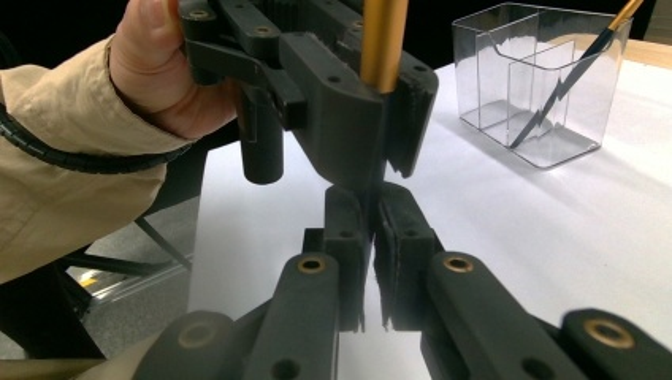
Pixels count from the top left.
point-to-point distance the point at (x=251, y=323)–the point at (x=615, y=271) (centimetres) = 22.4
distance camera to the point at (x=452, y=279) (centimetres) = 6.5
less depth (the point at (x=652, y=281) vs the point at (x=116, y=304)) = point at (x=652, y=281)
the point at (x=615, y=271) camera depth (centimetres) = 19.8
